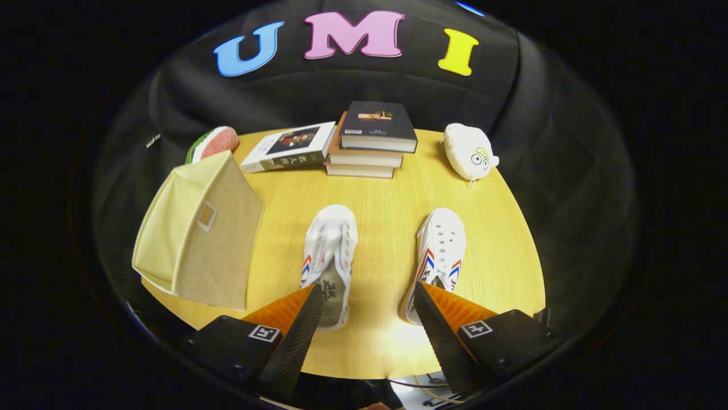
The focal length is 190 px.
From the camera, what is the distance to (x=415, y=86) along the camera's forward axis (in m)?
0.575

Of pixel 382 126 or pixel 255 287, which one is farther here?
pixel 382 126

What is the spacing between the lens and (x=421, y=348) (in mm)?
214

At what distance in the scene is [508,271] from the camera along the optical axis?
0.295m

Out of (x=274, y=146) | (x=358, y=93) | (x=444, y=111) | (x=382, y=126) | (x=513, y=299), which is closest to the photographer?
(x=513, y=299)

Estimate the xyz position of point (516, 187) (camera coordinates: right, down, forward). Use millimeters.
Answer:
(821, -157, 800)

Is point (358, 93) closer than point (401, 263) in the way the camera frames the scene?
No

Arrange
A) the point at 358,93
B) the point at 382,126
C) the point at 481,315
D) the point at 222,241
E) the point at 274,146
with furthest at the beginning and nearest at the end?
the point at 358,93
the point at 274,146
the point at 382,126
the point at 222,241
the point at 481,315

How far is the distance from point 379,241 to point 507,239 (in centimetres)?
30.1

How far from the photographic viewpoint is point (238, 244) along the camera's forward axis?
0.885 ft

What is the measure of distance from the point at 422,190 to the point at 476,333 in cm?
40.4

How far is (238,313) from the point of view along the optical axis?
233 mm

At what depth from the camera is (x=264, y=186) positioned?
0.431m

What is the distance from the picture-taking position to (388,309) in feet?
0.872

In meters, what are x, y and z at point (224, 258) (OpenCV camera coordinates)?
(-0.231, 0.085, 0.223)

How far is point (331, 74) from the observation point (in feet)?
1.680

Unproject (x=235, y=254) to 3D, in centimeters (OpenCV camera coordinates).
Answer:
(-23.4, 8.5, 25.7)

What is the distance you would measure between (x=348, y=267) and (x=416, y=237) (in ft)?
0.508

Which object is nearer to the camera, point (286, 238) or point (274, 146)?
point (286, 238)

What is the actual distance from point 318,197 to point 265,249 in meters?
0.176

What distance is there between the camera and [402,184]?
447 mm

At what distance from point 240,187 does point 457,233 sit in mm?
410

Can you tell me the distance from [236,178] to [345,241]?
235mm
